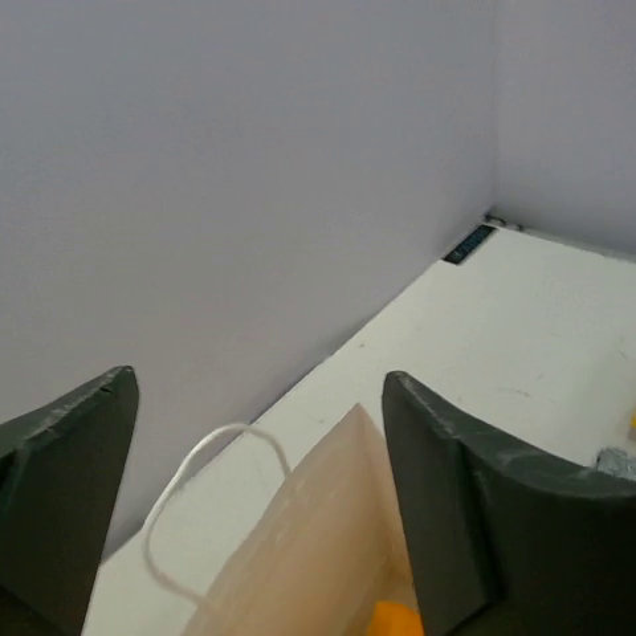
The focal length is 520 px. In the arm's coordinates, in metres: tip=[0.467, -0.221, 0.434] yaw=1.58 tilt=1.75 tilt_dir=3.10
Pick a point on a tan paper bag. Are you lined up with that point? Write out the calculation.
Tan paper bag: pixel (322, 555)
Where the gripper would land if lowered straight down: below the image
Error right in the image ≈ -0.036 m
Error up in the image ≈ 0.075 m
Image right, in the arm's axes = (cos(yaw), sin(yaw)) = (cos(1.58), sin(1.58)) = (-0.009, 1.000)
Image up, in the arm's axes = (-sin(yaw), cos(yaw)) = (-1.000, -0.009)
Move = error right × image right + error up × image up = -0.036 × (-0.009, 1.000) + 0.075 × (-1.000, -0.009) = (-0.075, -0.037) m
New position = tip + move = (0.467, -0.221) + (-0.075, -0.037) = (0.392, -0.258) m
Distance to move = √((-0.075)² + (-0.037)²) = 0.084 m
Lined up (within 0.02 m)? 0.084 ≥ 0.02, so no
